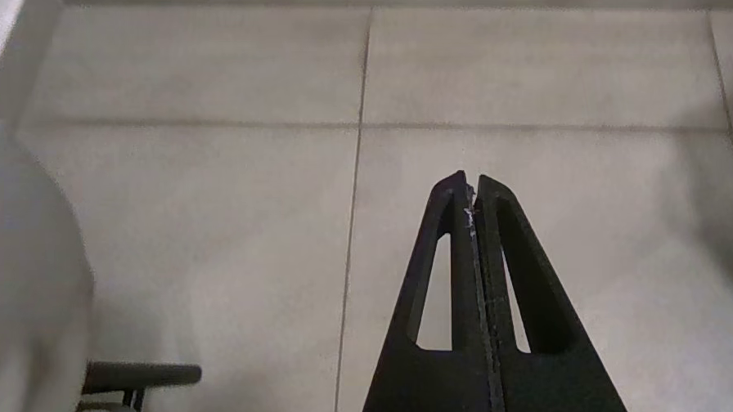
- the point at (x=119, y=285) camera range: 84 centimeters
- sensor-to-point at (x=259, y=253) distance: 83 centimeters
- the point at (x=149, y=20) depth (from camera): 101 centimeters
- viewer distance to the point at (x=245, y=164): 88 centimeters
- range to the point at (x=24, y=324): 19 centimeters
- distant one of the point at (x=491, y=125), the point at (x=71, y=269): The point at (x=491, y=125)
